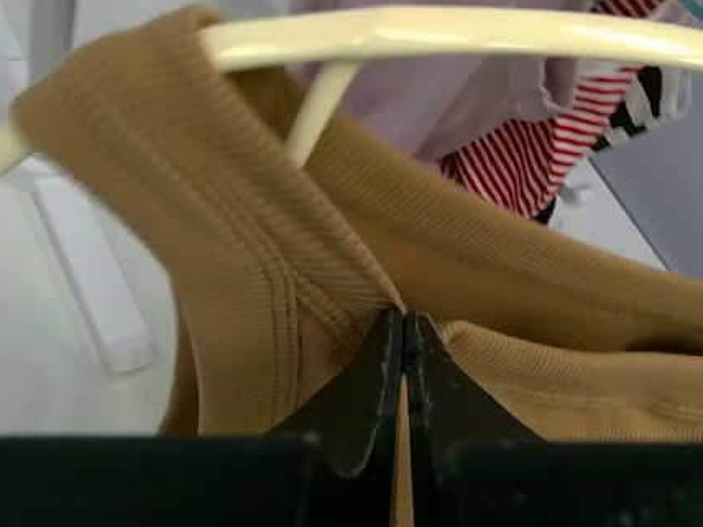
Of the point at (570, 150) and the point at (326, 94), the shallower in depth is the point at (326, 94).
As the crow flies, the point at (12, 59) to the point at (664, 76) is 20 in.
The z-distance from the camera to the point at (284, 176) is 5 in.
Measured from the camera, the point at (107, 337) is 17 in away.
